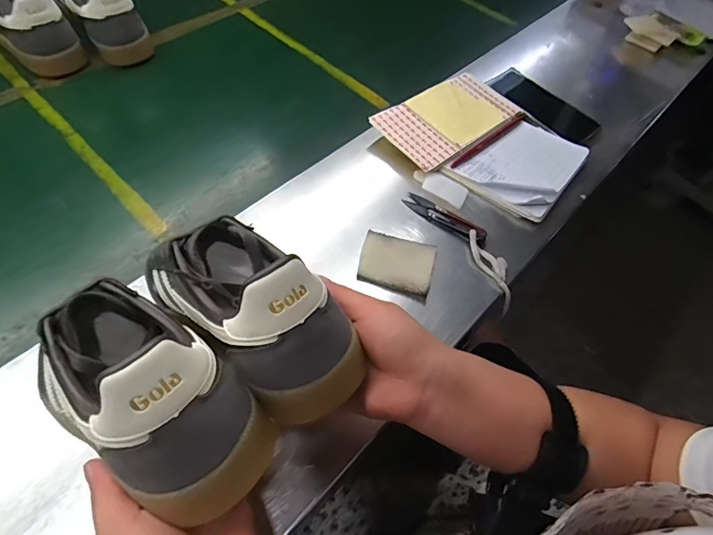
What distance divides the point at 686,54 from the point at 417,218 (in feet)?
2.062

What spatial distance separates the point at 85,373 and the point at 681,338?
1.417 m

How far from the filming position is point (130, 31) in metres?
0.669

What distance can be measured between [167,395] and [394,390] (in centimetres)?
13.2

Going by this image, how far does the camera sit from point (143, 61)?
27.66 inches

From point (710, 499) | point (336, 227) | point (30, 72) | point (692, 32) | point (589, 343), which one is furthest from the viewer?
point (589, 343)

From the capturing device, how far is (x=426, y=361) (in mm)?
286

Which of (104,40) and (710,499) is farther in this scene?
(104,40)

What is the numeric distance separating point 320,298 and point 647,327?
1.289 m

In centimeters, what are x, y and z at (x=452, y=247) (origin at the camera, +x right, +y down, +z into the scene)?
(10.6, -2.2, 48.6)

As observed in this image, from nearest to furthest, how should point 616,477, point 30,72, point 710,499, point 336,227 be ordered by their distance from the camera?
point 710,499, point 616,477, point 336,227, point 30,72

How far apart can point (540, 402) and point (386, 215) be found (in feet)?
0.895

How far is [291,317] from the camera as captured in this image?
243 mm

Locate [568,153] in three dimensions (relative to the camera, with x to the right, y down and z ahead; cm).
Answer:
(27.1, -14.5, 55.7)

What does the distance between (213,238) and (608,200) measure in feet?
4.682

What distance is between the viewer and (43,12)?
1.996ft

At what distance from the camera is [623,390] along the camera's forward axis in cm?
123.6

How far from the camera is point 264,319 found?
24.2cm

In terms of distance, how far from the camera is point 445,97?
0.596m

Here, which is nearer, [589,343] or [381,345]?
[381,345]

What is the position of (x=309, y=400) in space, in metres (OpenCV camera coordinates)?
(-0.027, 0.078, 0.271)

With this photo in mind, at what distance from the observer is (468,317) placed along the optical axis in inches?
17.52

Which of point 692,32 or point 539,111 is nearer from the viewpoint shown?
point 539,111
